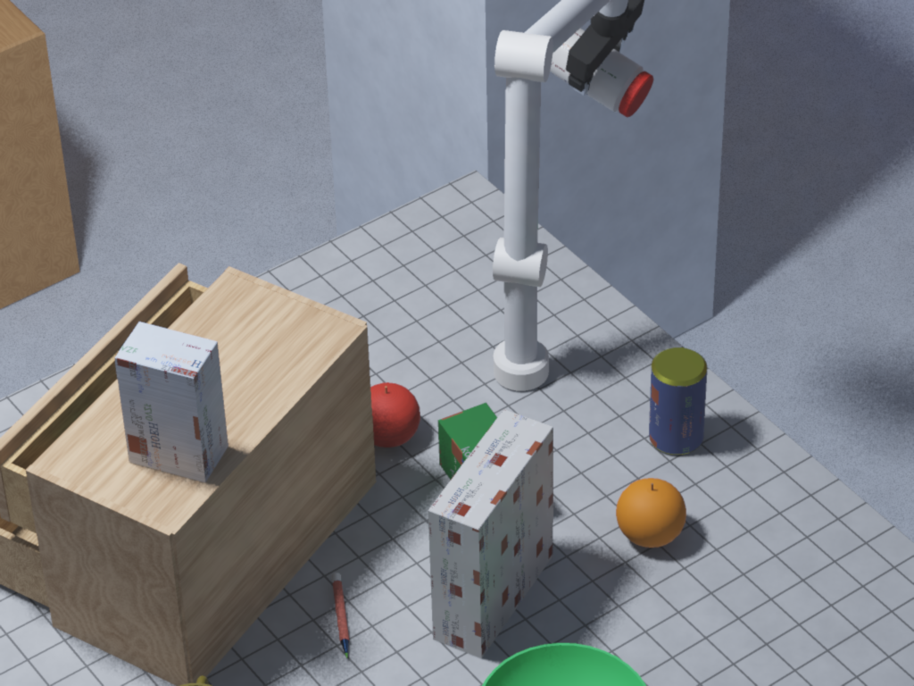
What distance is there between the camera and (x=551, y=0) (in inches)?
162.89

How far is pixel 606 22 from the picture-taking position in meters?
3.65

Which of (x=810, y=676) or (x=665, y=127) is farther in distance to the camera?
(x=665, y=127)

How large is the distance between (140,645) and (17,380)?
1.66 metres

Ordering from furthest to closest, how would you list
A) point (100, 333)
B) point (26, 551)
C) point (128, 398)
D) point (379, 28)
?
1. point (100, 333)
2. point (379, 28)
3. point (26, 551)
4. point (128, 398)

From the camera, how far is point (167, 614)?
3100mm

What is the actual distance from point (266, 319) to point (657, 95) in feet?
4.34

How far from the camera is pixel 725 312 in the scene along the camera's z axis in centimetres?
484.8

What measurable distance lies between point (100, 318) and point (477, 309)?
139.2cm

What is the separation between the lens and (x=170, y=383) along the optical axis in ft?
9.75

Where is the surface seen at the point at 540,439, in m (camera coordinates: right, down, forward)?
(0.092, 0.106, 3.157)

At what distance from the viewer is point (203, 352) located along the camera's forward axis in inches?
117.37

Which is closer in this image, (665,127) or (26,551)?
(26,551)

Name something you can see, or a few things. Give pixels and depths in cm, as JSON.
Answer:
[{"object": "can", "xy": [677, 400], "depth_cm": 336.4}]

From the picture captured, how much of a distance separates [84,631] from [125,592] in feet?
0.41

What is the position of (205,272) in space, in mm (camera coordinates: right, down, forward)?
(-434, -121, 4949)

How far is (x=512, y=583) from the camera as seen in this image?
10.551ft

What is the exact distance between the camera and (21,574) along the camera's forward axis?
3.25m
